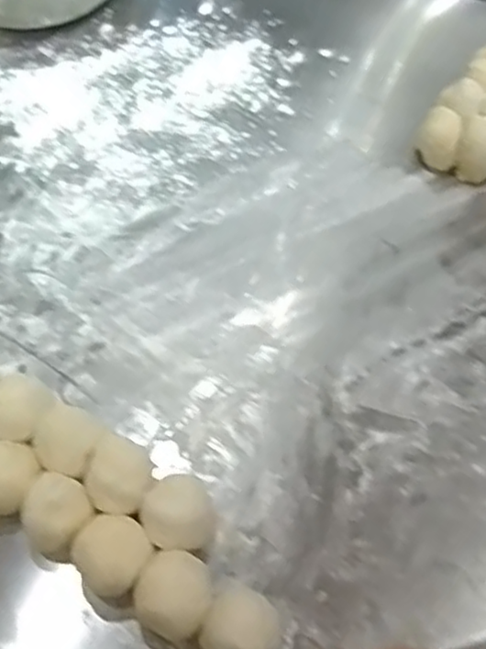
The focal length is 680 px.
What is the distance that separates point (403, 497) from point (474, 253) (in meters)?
0.215

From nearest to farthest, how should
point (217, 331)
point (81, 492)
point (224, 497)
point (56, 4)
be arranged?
1. point (81, 492)
2. point (224, 497)
3. point (217, 331)
4. point (56, 4)

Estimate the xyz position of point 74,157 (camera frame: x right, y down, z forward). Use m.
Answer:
(-0.152, -0.151, 0.603)

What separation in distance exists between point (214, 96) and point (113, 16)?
7.29 inches

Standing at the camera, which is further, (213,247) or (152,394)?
(213,247)

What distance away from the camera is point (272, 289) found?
1.751 ft

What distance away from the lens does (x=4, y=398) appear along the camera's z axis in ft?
1.424

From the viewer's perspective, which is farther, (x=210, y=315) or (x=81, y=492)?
(x=210, y=315)

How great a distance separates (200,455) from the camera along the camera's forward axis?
0.459 m

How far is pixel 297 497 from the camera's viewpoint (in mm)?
451

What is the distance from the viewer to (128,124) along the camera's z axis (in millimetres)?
630

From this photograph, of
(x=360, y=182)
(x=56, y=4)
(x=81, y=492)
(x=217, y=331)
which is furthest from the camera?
(x=56, y=4)

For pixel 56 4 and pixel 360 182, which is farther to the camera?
pixel 56 4

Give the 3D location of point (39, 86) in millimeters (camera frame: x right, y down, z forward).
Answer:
(-203, -237, 662)

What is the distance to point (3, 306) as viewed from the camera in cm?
51.6

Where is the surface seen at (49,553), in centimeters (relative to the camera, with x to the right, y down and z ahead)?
(-11.4, 13.4, 39.9)

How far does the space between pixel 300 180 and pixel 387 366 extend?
19.1cm

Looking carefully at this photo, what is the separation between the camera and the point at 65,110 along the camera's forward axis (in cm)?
63.4

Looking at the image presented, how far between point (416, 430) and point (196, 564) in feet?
0.590

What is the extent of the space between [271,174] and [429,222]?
0.139 meters

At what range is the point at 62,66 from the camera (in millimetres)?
678

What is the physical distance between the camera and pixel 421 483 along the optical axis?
461mm

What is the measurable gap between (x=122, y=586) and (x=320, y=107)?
1.507ft
